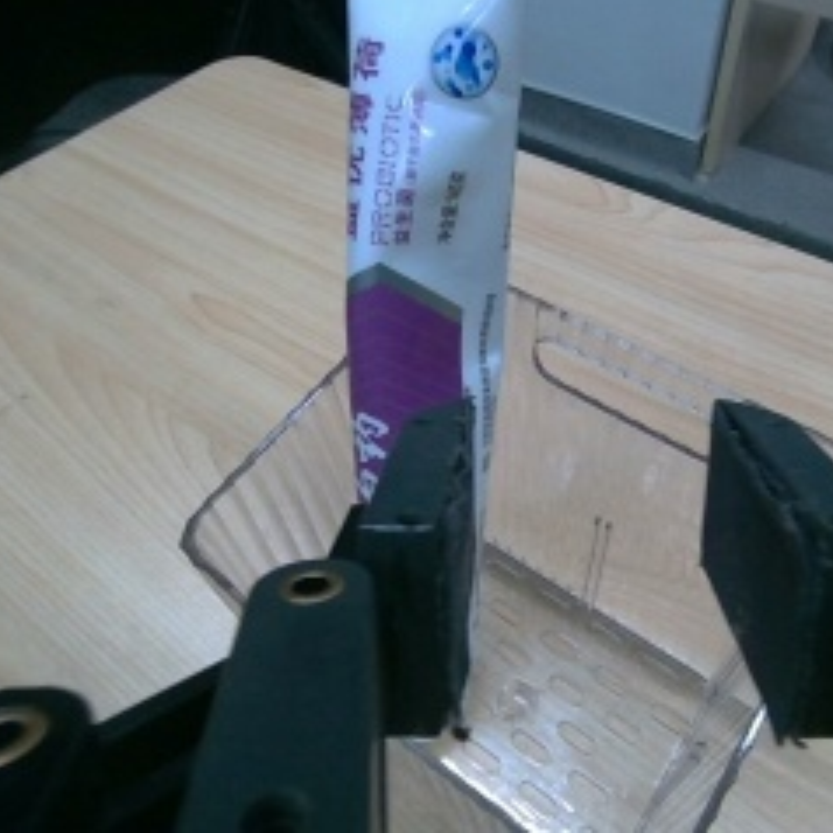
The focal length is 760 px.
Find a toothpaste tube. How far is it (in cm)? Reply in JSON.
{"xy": [432, 99], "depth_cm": 13.9}
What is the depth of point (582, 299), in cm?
34.9
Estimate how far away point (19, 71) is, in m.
1.26
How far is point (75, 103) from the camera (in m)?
1.37
